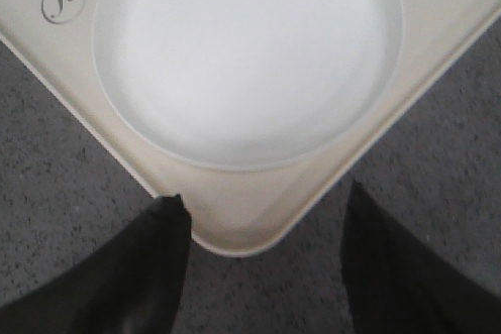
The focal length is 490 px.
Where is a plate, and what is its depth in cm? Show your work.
Location: (248, 22)
Edge pixels: (92, 34), (402, 34)
Size in pixels = 402 − 92 = 310 px
Real size ≈ 18.4 cm
Distance = focal length × real size ÷ size in pixels = 490 × 18.4 ÷ 310 = 29.1 cm
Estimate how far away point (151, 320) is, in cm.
9.5
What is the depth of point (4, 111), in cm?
30.3
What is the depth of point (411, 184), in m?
0.277
